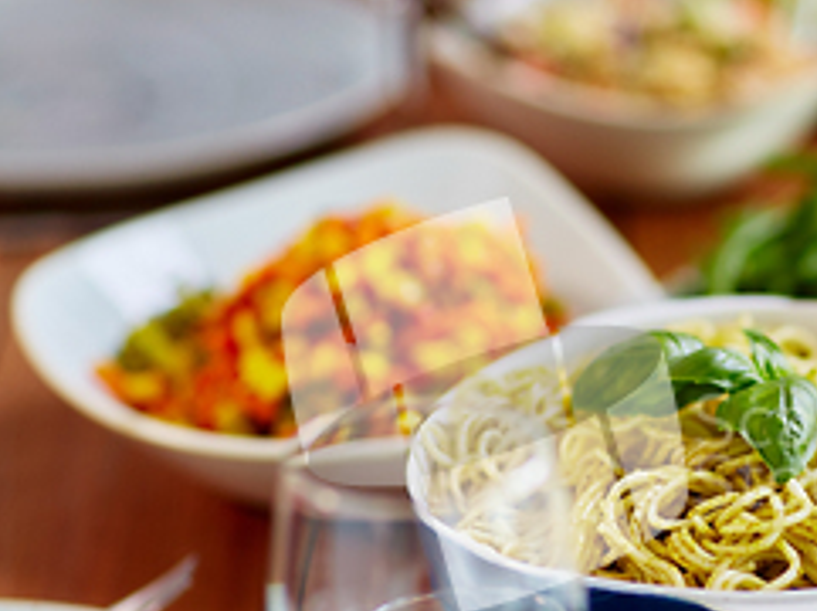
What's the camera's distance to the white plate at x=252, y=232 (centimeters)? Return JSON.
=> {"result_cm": 116.7}
